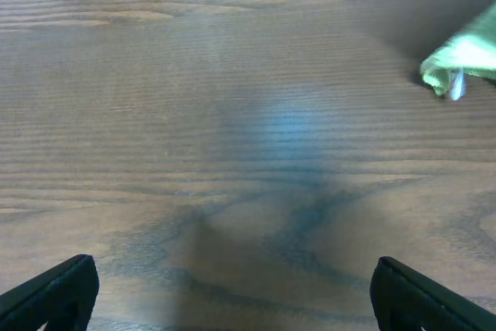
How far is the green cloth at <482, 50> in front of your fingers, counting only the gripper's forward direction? 15.7 cm
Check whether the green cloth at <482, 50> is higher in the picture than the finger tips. yes
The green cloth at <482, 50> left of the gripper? no
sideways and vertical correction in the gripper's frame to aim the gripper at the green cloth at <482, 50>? right 18.1 cm / up 5.3 cm
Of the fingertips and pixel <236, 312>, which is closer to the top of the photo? the fingertips
